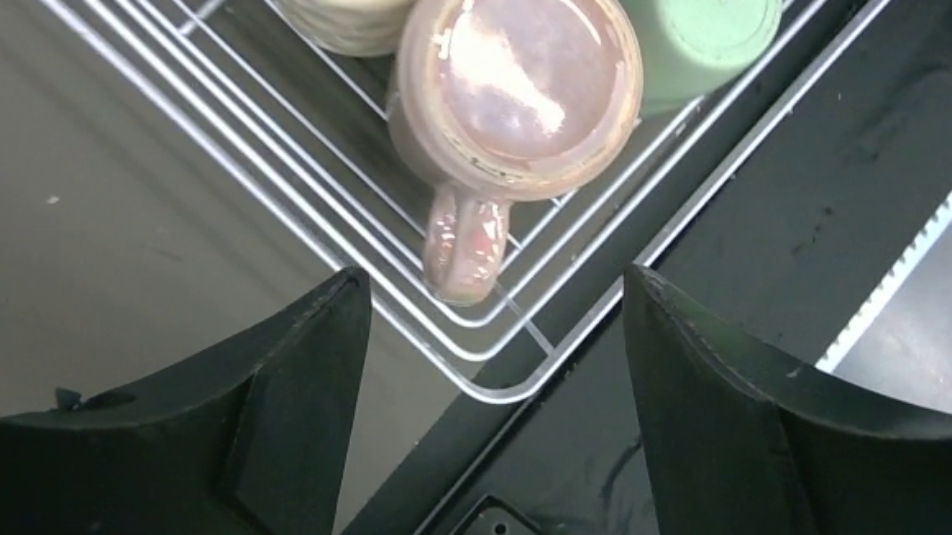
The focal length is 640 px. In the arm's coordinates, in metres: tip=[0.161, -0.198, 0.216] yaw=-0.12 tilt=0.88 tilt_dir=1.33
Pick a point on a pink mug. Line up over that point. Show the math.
Pink mug: pixel (514, 76)
Going straight down, the gripper lands at: (462, 253)
Offset right in the image ≈ 0.015 m
Offset up in the image ≈ 0.059 m
Image right, in the arm's axes = (cos(yaw), sin(yaw)) = (cos(-0.12), sin(-0.12)) = (0.993, -0.120)
Image up, in the arm's axes = (-sin(yaw), cos(yaw)) = (0.120, 0.993)
Move = offset right · image right + offset up · image up = 0.015 · (0.993, -0.120) + 0.059 · (0.120, 0.993) = (0.022, 0.057) m
Goal = tip + move = (0.161, -0.198) + (0.022, 0.057) = (0.183, -0.141) m
Length of the move = √(0.022² + 0.057²) = 0.061 m
Lined up before the move (within 0.02 m)? 0.061 ≥ 0.02, so no
